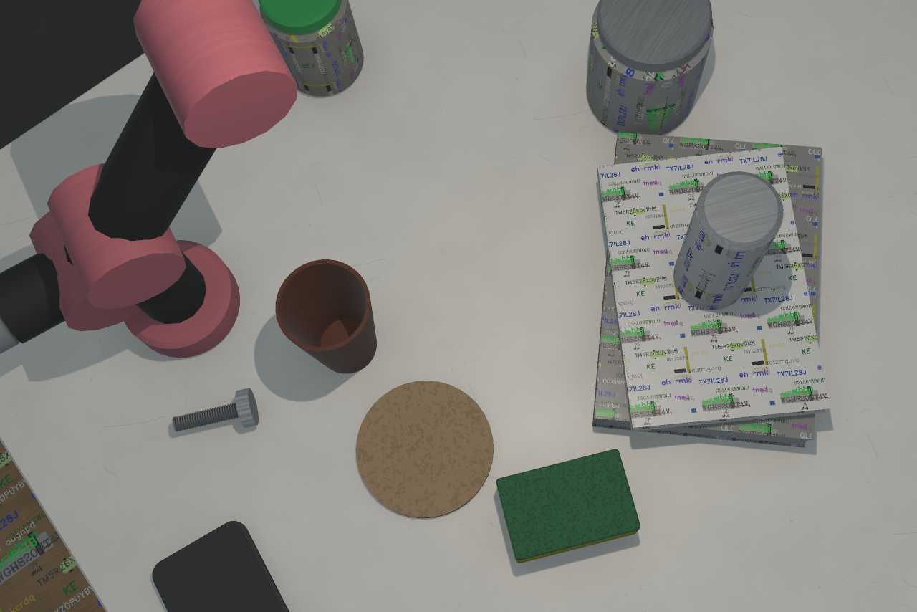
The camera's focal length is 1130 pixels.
Q: Camera distance of the coaster near (425, 449)?
A: The depth is 0.848 m.
Q: Range to the cup near (328, 314)?
A: The camera is 0.867 m from the cup near (328, 314).
Q: Q: distance between the coaster near (425, 449) and the cup near (328, 314)?
A: About 0.126 m.
